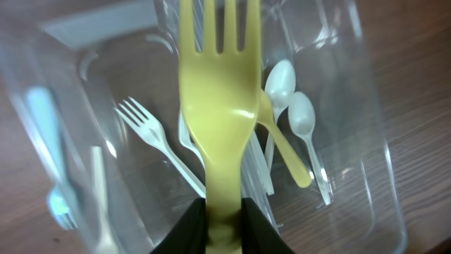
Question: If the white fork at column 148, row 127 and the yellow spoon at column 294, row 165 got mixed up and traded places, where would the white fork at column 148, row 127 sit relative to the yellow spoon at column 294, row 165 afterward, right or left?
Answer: Right.

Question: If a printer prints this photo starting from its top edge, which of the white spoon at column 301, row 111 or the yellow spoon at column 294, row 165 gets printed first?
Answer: The white spoon.

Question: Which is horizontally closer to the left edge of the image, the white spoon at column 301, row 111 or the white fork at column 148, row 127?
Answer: The white fork.

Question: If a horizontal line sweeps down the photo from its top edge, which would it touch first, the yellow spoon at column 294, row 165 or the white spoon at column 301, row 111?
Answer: The white spoon.

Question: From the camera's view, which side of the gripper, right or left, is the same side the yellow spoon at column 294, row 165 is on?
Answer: Right.

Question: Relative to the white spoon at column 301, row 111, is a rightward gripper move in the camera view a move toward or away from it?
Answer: Toward.

